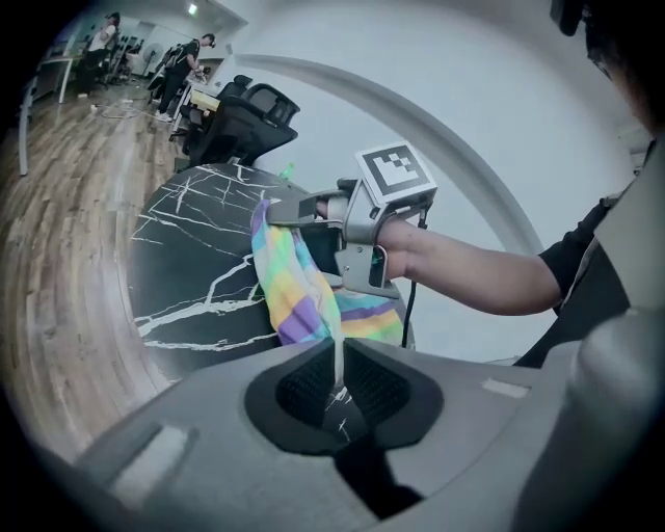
(1) Of the spot at (328, 160) and the spot at (436, 312), which sits deeper in the scene? Return JSON.
Solution: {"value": "spot at (328, 160)"}
(2) Of the spot at (218, 143) and the spot at (324, 233), which sits deeper in the scene? Return JSON.
Solution: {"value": "spot at (218, 143)"}
(3) Of the spot at (431, 150) and the spot at (390, 162), which sits deeper in the scene? Return JSON.
Solution: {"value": "spot at (431, 150)"}
